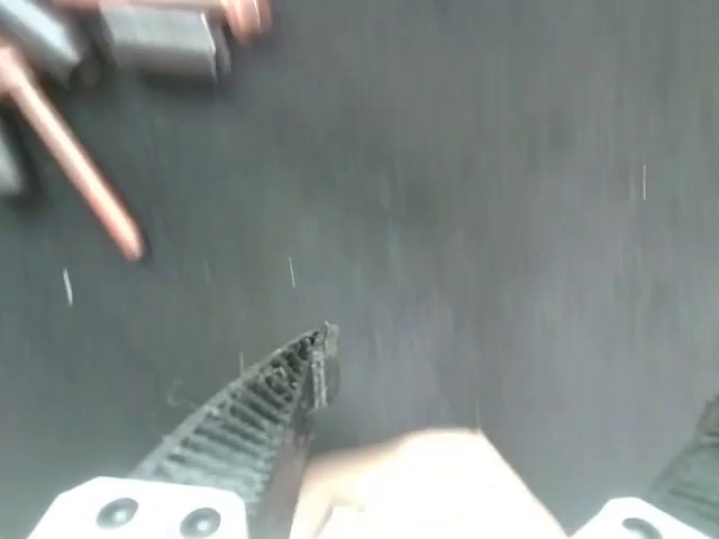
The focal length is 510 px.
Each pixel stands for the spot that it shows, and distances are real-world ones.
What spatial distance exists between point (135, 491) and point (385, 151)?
135 mm

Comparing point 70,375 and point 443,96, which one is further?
point 70,375

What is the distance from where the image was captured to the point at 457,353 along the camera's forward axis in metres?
0.200

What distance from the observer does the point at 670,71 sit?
169 mm

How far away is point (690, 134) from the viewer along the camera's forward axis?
0.174m

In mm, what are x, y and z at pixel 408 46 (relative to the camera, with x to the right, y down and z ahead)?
(18, -72, 171)

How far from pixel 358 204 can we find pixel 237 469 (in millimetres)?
118

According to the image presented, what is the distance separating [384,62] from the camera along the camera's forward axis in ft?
0.568

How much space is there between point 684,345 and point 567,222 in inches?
2.66

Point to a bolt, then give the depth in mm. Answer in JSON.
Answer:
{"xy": [67, 157], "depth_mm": 183}

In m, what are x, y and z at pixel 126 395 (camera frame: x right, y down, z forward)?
(-0.094, 0.055, 0.212)

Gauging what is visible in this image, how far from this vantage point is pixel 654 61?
16.9cm

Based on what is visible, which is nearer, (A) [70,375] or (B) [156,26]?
(B) [156,26]

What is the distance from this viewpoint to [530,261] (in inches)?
7.43

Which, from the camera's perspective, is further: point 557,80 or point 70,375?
point 70,375

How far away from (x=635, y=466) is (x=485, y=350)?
3.20 inches

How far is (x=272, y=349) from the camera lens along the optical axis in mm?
202

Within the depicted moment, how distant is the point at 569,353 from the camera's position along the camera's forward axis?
19.8 cm

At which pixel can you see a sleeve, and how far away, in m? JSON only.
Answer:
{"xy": [163, 51], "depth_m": 0.175}
